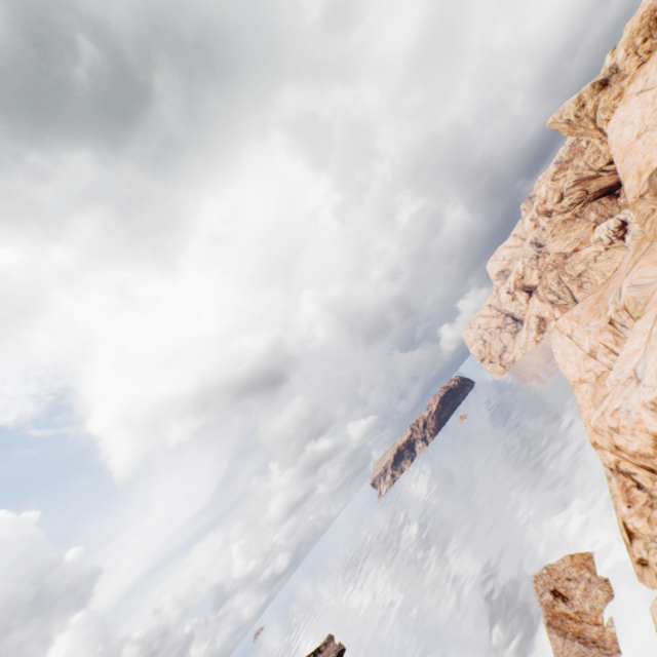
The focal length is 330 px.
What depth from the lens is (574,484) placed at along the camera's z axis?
50000mm

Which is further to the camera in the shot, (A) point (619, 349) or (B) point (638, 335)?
(A) point (619, 349)

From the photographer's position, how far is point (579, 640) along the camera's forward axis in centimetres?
3070

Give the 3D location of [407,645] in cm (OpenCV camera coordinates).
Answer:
(1402, 5652, 5862)

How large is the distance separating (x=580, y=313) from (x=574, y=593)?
30322mm

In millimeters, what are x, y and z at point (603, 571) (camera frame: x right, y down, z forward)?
(29310, 25913, 35062)

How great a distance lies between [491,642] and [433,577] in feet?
96.9

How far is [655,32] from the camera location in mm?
73562

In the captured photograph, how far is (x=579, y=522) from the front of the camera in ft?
142

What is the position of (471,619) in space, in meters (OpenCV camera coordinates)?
(21.02, 42.72, 48.22)

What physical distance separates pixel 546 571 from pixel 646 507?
605 inches

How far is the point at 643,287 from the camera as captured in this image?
21062mm

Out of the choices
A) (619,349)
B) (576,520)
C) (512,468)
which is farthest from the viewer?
(512,468)

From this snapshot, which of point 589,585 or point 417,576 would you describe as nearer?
point 589,585

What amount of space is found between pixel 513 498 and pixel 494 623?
80.3 ft

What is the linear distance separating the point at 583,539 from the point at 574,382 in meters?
20.8

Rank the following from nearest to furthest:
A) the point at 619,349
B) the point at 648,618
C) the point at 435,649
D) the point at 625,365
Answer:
the point at 625,365 < the point at 619,349 < the point at 648,618 < the point at 435,649

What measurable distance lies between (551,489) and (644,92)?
54.6 meters

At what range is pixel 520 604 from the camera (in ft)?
138

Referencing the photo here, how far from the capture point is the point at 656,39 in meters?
72.7

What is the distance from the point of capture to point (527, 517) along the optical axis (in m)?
54.5

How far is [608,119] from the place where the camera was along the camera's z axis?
77875mm
